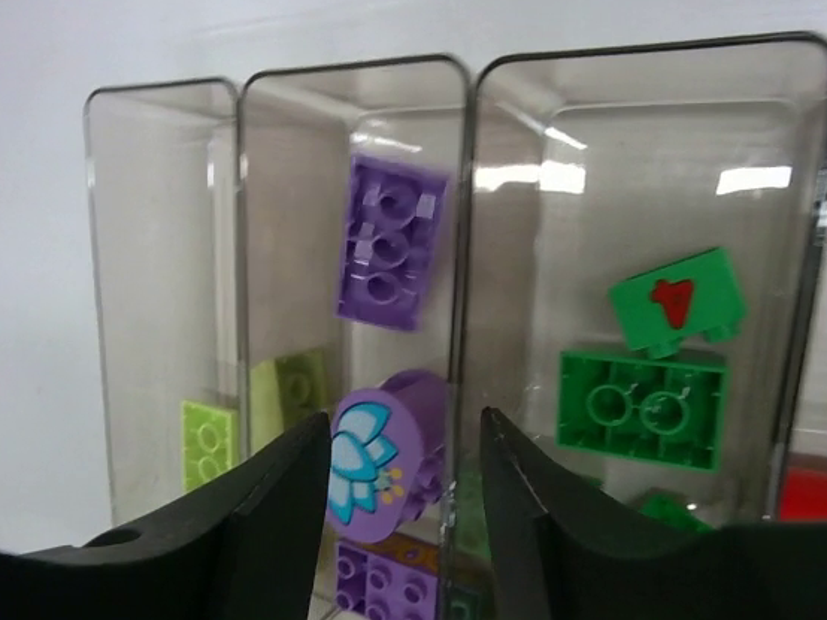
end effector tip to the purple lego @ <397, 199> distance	88 mm
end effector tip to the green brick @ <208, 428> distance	155 mm
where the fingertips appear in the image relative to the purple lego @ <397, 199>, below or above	below
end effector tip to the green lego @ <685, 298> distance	82 mm
